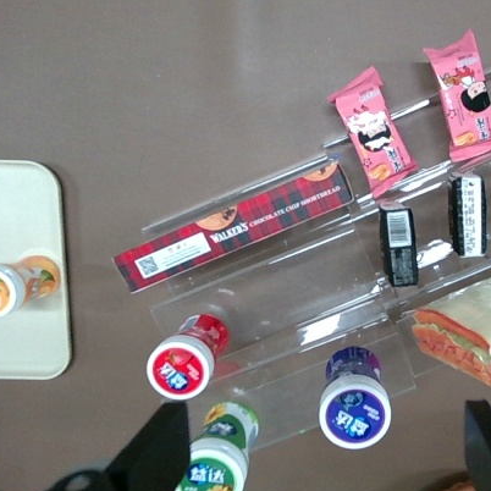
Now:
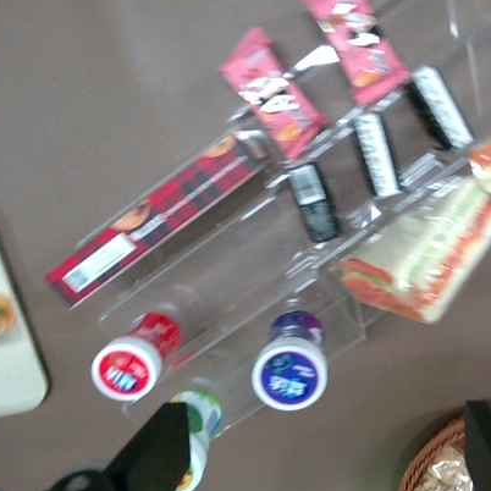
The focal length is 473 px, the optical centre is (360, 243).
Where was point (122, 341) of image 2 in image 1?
[184, 339]
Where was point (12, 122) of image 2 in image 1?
[112, 99]
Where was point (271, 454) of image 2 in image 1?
[272, 479]
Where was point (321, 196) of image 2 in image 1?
[408, 242]
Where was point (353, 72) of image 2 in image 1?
[455, 131]
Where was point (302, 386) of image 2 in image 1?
[364, 427]
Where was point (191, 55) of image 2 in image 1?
[299, 76]
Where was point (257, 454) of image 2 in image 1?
[257, 475]
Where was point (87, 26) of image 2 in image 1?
[209, 27]
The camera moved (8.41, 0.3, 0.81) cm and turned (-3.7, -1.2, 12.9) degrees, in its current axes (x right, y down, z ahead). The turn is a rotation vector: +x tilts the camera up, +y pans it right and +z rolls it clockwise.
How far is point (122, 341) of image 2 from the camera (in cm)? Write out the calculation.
In image 1: (184, 339)
Lens distortion: small
Without the rotation = (184, 339) rotated by (3.7, 1.2, -12.9) degrees = (219, 342)
Disparity in x = 219 − 122 = 97 px
Pixels from centre = 219 − 360 = -141 px
Depth = (focal length × move right − pixels from centre × move ahead) / disparity = (473 × 8.41 − (-141) × 0.81) / 97 = (3977.93 − (-114.21)) / 97 = 4092.14 / 97 = 42.2 cm
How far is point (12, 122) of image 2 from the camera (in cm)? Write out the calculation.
In image 1: (112, 99)
Lens distortion: small
Without the rotation = (112, 99) rotated by (3.7, 1.2, -12.9) degrees = (91, 126)
Disparity in x = 91 − 12 = 79 px
Pixels from centre = 91 − 360 = -269 px
Depth = (focal length × move right − pixels from centre × move ahead) / disparity = (473 × 8.41 − (-269) × 0.81) / 79 = (3977.93 − (-217.89)) / 79 = 4195.82 / 79 = 53.1 cm
